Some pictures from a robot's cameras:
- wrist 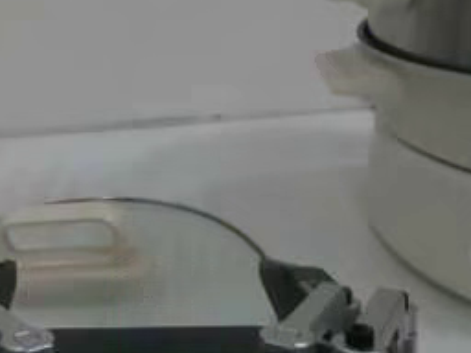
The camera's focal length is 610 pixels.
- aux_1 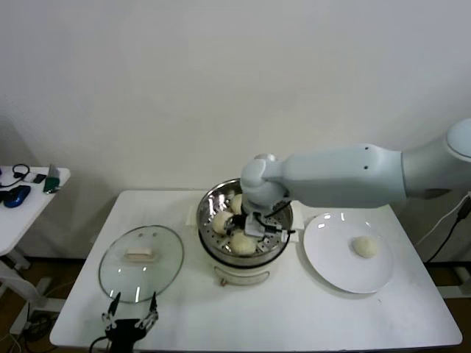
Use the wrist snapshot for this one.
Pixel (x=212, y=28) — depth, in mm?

677 millimeters

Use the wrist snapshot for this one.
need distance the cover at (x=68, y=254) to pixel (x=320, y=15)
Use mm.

420 millimeters

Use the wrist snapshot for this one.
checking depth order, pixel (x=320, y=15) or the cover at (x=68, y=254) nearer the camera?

the cover at (x=68, y=254)

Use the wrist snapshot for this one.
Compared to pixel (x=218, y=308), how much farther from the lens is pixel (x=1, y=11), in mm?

241 millimeters

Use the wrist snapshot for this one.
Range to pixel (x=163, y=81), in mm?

696 millimeters

